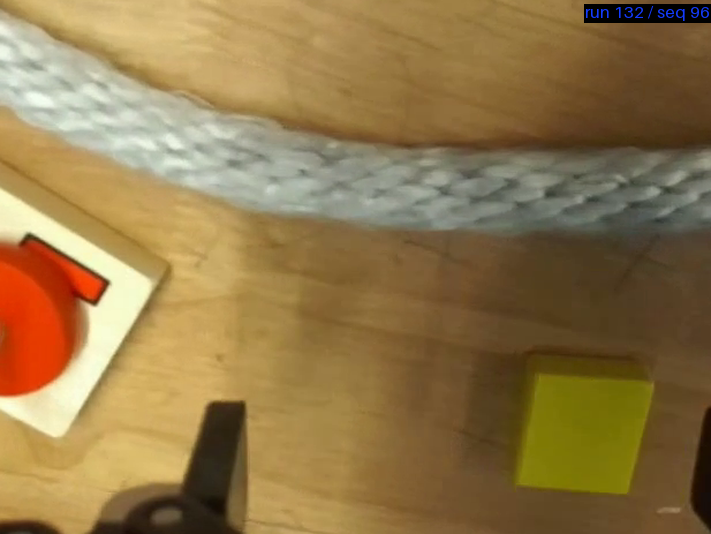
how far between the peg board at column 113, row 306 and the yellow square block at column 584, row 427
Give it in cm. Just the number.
11.1

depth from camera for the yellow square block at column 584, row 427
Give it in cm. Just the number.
19.5

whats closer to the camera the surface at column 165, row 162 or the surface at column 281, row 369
surface at column 165, row 162

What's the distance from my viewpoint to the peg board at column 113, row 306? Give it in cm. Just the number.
19.0

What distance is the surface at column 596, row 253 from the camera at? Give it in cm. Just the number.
19.1

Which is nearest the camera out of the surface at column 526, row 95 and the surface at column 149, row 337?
surface at column 526, row 95

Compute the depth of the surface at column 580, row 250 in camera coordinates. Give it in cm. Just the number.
19.1

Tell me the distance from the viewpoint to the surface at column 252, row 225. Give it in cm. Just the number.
19.3

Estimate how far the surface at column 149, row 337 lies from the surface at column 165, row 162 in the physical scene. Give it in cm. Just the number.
5.2

